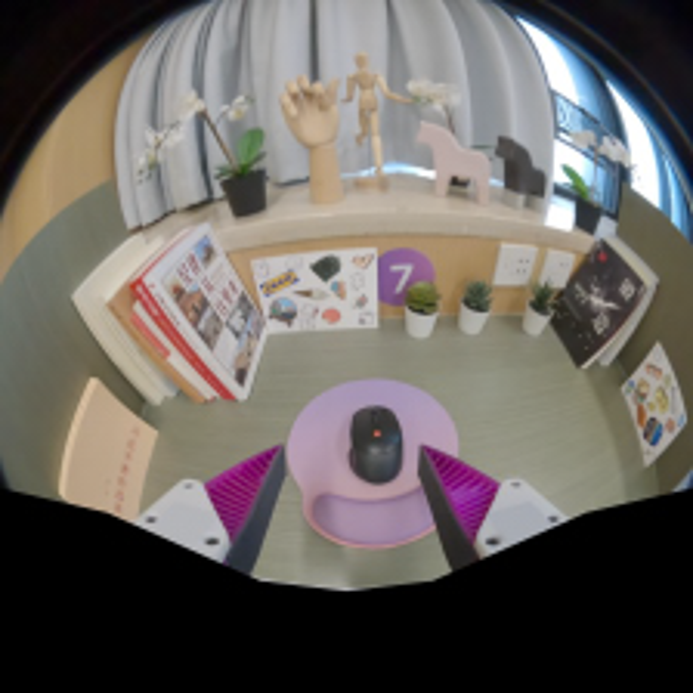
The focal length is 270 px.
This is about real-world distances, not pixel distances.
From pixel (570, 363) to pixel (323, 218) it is 21.0 in.
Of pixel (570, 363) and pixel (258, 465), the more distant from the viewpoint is pixel (570, 363).
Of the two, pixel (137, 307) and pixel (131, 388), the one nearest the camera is pixel (137, 307).
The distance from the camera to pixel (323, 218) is 15.0 in.
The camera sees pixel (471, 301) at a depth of 17.2 in.
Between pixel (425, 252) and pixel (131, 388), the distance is 22.7 in.
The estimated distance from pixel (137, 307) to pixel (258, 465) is 11.8 in.
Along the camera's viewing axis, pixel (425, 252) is 16.5 in out.
